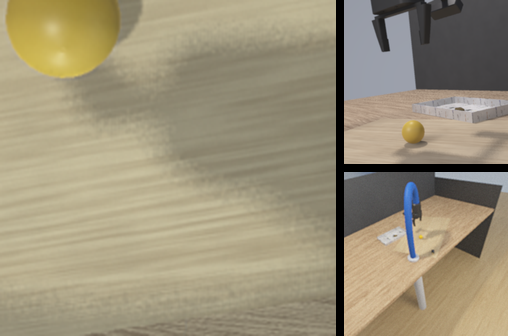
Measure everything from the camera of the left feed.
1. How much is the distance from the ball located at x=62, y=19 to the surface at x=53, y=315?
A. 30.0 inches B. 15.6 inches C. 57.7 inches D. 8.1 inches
D
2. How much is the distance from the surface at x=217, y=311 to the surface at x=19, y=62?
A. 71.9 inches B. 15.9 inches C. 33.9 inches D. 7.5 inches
D
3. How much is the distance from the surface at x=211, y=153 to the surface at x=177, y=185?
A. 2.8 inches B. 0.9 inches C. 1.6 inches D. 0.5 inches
B
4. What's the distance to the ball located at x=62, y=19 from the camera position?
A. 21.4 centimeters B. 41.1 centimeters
A
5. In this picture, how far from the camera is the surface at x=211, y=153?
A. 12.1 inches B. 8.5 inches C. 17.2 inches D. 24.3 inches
A
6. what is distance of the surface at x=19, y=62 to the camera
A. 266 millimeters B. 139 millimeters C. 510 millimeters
A
